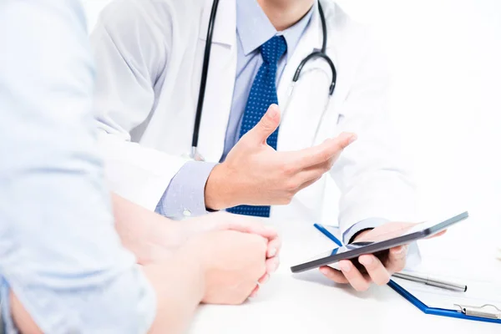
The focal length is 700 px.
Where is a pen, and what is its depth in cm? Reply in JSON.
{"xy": [431, 280], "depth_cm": 77.8}
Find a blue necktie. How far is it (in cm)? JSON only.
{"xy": [262, 104], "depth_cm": 106.0}
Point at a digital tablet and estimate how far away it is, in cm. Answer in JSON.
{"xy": [379, 244], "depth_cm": 68.7}
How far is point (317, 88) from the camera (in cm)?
112.0
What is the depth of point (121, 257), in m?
0.53
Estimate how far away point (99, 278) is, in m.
0.52
